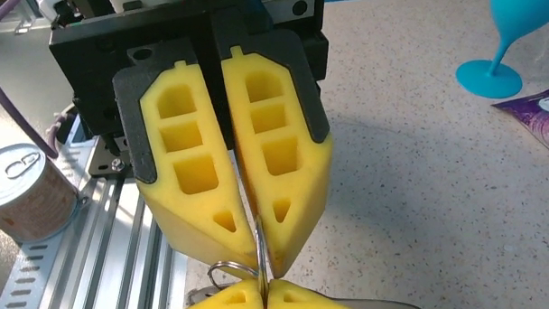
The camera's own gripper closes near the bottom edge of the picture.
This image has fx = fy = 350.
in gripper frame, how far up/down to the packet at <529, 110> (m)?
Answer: Down by 0.038 m
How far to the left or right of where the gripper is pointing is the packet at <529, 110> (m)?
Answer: Right by 0.283 m
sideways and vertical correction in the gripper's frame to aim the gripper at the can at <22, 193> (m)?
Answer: Left by 0.206 m, down by 0.079 m
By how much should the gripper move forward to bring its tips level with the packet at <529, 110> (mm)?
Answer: 295 mm
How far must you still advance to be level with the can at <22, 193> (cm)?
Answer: 18.9 cm
